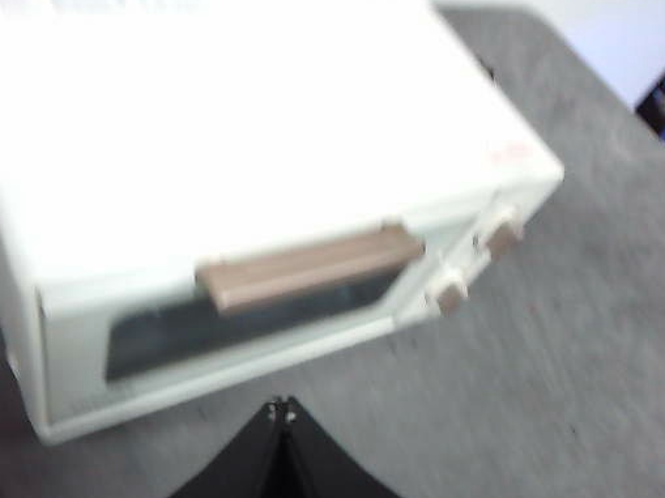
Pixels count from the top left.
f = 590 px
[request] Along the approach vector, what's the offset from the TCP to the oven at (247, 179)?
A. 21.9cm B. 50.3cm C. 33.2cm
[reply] A
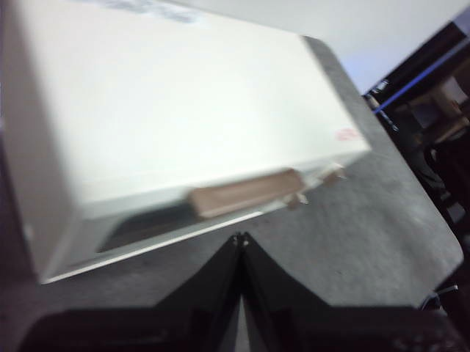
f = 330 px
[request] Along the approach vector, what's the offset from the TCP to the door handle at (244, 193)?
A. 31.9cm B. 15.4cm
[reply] B
